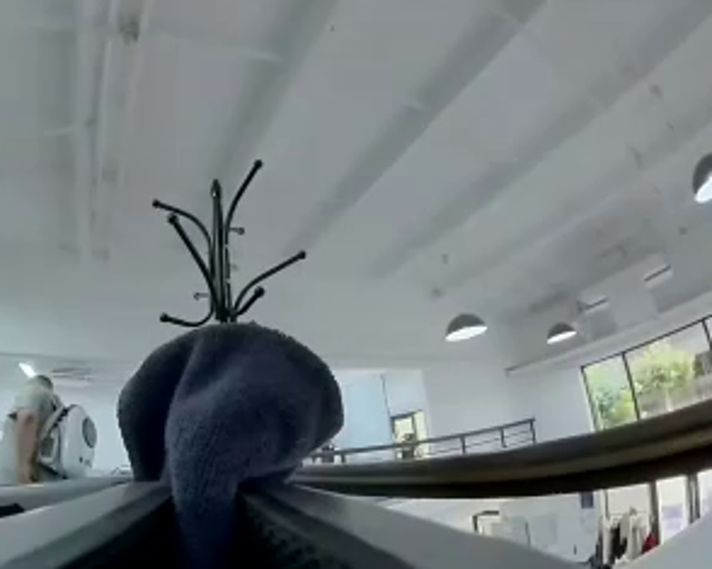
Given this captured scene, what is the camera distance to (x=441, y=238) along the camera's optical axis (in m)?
5.302

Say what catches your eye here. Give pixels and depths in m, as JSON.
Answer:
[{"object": "dark blue cloth", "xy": [211, 449], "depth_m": 0.088}]

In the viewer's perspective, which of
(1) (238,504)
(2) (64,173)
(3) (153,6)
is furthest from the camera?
(2) (64,173)

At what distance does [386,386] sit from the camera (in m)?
6.429

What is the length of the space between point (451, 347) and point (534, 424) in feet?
7.757

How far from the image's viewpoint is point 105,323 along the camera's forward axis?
12.002 ft

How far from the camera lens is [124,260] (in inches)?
157.52

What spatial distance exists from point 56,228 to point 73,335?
52.46 inches

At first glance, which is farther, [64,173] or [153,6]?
[64,173]

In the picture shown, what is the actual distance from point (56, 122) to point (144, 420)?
3.463 metres

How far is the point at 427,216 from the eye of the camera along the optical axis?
5.057 meters

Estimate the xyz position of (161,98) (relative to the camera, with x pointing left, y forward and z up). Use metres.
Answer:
(1.512, 2.583, 1.628)

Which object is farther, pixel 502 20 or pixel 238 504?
pixel 502 20

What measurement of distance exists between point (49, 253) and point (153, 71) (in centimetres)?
274.4

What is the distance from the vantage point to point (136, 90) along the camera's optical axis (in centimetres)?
239.5

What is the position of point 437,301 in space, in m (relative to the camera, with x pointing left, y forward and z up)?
(-1.378, 6.564, -0.280)

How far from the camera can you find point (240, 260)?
4.757 m

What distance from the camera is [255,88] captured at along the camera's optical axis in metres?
2.915
